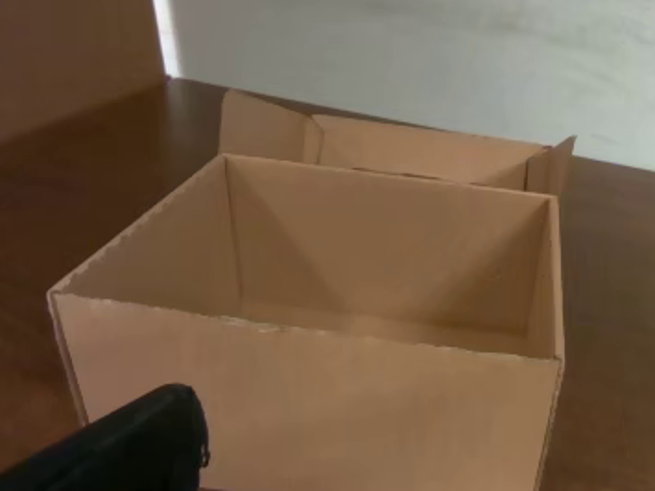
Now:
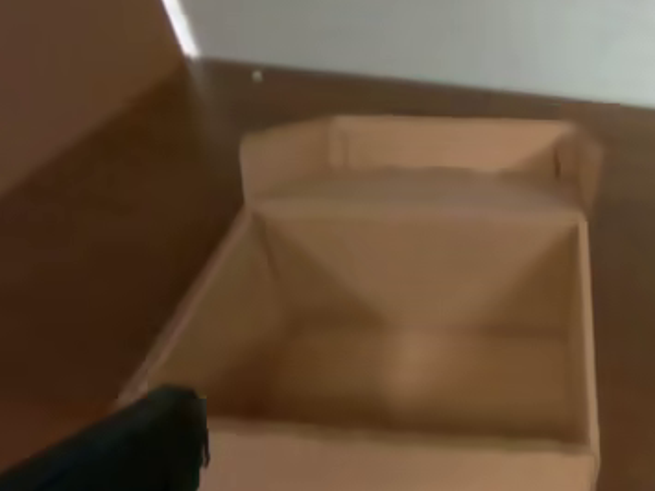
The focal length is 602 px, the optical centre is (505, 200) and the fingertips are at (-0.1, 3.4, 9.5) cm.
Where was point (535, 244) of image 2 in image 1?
[503, 224]
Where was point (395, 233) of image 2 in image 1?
[367, 194]
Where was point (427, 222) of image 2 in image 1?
[400, 185]
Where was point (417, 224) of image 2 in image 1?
[390, 186]
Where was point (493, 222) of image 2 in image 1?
[466, 192]
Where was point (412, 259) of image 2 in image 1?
[379, 226]
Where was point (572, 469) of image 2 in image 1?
[537, 373]
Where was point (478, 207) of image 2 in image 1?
[452, 182]
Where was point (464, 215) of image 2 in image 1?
[437, 183]
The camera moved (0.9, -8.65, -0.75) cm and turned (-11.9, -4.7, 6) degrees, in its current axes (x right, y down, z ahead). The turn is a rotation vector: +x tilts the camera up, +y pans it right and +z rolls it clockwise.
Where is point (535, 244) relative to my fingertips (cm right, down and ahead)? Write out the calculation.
Match in image 1: (503, 224)
Lens distortion: small
Corrected for the turn = (503, 224) rotated by (11.9, 4.7, -6) degrees = (549, 95)
Disparity in y = 95 - 244 = -149 px
Pixels from centre = 95 - 200 = -105 px
Depth = (focal length * move down - pixels from centre * move ahead) / disparity = (602 * (-8.65) - (-105) * (-0.75)) / (-149) = (-5207.3 - 78.75) / (-149) = -5286.05 / (-149) = 35.5 cm
Right of the camera = (x - centre x) * depth / focal length = (535 - 505) * 35.5 / 602 = 1.8 cm
Down from the camera = (y - centre y) * depth / focal length = (244 - 200) * 35.5 / 602 = 2.6 cm
Offset = (right, down, depth) - fingertips = (1.8, 2.6, 35.5) - (-0.1, 3.4, 9.5) = (1.9, -0.8, 26.0) cm
Between the fingers? no
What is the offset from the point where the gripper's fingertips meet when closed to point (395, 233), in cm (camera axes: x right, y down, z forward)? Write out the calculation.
Match in image 1: (367, 194)
Lens distortion: small
Corrected for the turn = (367, 194) rotated by (11.9, 4.7, -6) degrees = (409, 80)
Disparity in y = 80 - 233 = -153 px
Pixels from centre = 80 - 200 = -120 px
Depth = (focal length * move down - pixels from centre * move ahead) / disparity = (602 * (-8.65) - (-120) * (-0.75)) / (-153) = (-5207.3 - 90) / (-153) = -5297.3 / (-153) = 34.6 cm
Right of the camera = (x - centre x) * depth / focal length = (395 - 505) * 34.6 / 602 = -6.3 cm
Down from the camera = (y - centre y) * depth / focal length = (233 - 200) * 34.6 / 602 = 1.9 cm
Offset = (right, down, depth) - fingertips = (-6.3, 1.9, 34.6) - (-0.1, 3.4, 9.5) = (-6.2, -1.5, 25.1) cm
Between the fingers? no
